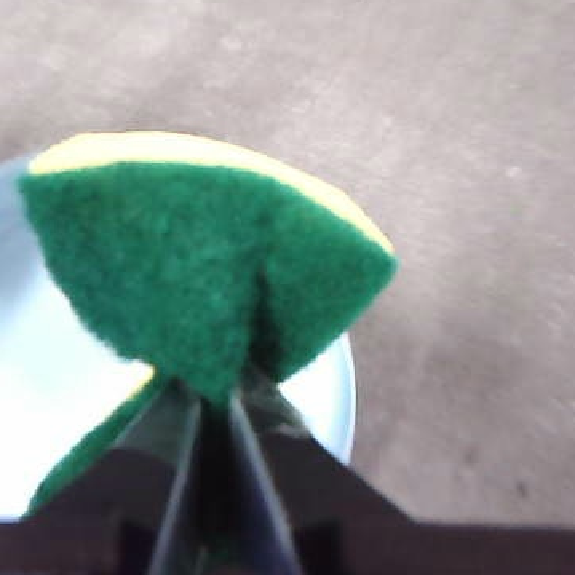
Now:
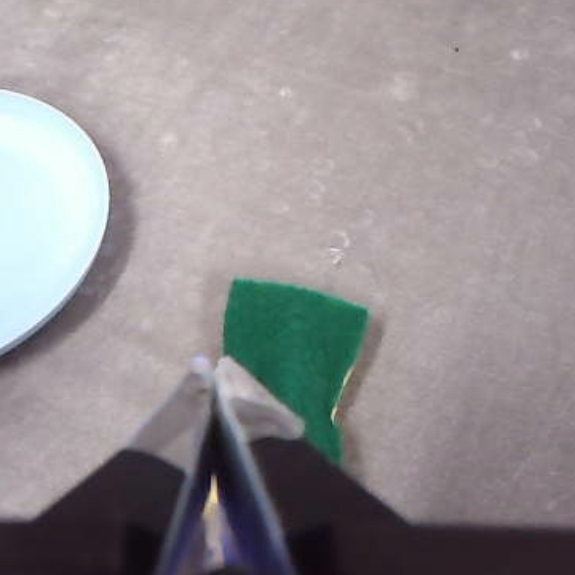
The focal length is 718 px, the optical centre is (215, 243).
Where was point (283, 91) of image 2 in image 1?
[513, 173]
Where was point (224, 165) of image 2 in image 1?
[439, 271]
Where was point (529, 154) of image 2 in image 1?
out of view
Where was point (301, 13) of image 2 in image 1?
[535, 61]
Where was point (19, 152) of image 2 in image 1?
hidden
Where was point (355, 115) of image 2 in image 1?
out of view
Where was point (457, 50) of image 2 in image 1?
out of view
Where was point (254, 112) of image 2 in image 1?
[476, 200]
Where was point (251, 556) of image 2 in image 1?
on the gripper
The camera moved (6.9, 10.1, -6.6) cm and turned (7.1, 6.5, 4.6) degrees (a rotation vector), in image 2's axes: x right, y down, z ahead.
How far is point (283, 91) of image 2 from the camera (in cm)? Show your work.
Match in image 1: (513, 173)
Lens distortion: small
Without the rotation = (513, 173) rotated by (-7.1, -6.5, -4.6) degrees = (417, 244)
Parallax in y = 244 − 91 = 153 px
Pixels from centre = 244 − 243 = 1 px
Depth = (focal length × move down − pixels from centre × move ahead) / parallax = (718 × 10.1 − 1 × (-6.6)) / 153 = (7251.8 − (-6.6)) / 153 = 7258.4 / 153 = 47.4 cm
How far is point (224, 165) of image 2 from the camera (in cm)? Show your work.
Match in image 1: (439, 271)
Lens distortion: small
Without the rotation = (439, 271) rotated by (-7.1, -6.5, -4.6) degrees = (359, 344)
Parallax in y = 344 − 165 = 179 px
Pixels from centre = 344 − 243 = 101 px
Depth = (focal length × move down − pixels from centre × move ahead) / parallax = (718 × 10.1 − 101 × (-6.6)) / 179 = (7251.8 − (-666.6)) / 179 = 7918.4 / 179 = 44.2 cm
